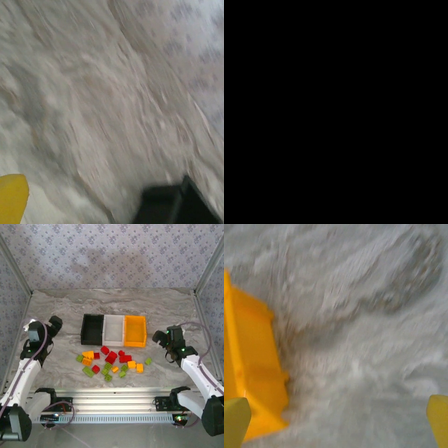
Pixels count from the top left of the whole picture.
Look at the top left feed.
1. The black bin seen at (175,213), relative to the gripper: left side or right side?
Right.
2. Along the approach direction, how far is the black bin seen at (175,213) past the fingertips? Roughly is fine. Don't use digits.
Twelve centimetres.
